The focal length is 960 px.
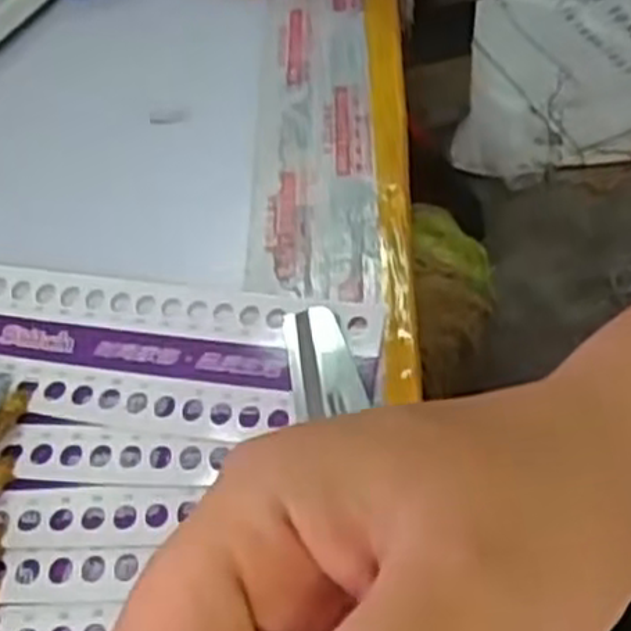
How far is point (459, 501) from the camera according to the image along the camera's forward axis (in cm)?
16.7

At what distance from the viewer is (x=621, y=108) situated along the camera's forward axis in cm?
141.9

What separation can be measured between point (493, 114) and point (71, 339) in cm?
105.3

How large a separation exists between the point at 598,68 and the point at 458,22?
0.34 metres

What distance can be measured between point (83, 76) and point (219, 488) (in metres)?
0.46

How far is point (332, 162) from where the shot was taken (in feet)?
1.77

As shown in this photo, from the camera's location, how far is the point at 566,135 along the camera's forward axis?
139.3cm

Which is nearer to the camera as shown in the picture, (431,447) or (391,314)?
(431,447)

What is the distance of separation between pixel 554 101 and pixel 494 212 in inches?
10.73

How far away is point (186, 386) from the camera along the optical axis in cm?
44.9

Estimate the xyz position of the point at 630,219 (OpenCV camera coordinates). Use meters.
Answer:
(0.428, -0.130, 1.296)

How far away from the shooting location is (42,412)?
1.458 feet

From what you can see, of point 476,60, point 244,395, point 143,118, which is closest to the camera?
point 244,395

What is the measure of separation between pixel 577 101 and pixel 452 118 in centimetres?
20.6

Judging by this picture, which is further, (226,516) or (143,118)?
(143,118)

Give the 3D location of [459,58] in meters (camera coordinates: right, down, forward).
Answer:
(0.206, -0.366, 1.355)

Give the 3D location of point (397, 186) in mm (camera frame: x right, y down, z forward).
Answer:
(45, -71, 526)

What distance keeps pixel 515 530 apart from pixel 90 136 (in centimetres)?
47.2

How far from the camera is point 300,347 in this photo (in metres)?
0.47

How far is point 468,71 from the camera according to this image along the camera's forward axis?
1378mm

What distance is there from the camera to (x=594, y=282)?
4.066 feet

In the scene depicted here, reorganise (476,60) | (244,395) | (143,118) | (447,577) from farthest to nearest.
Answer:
1. (476,60)
2. (143,118)
3. (244,395)
4. (447,577)

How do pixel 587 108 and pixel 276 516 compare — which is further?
pixel 587 108
